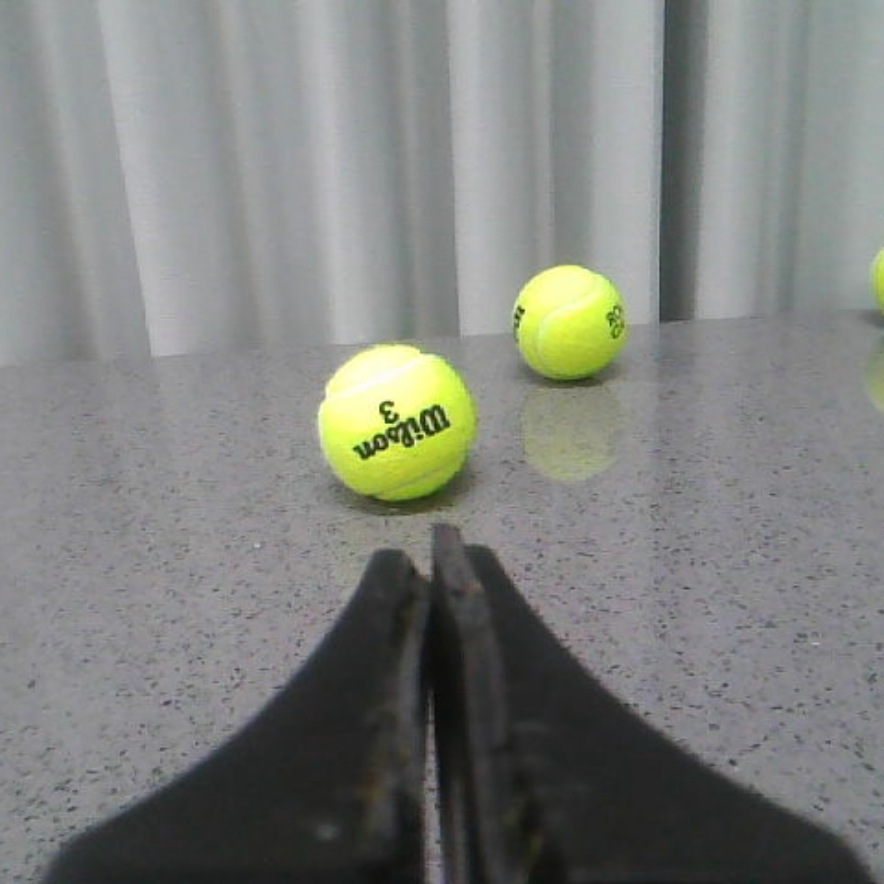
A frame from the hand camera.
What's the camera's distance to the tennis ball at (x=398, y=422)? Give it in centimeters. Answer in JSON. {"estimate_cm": 36.4}
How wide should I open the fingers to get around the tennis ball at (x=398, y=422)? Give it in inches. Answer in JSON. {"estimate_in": 2.6}
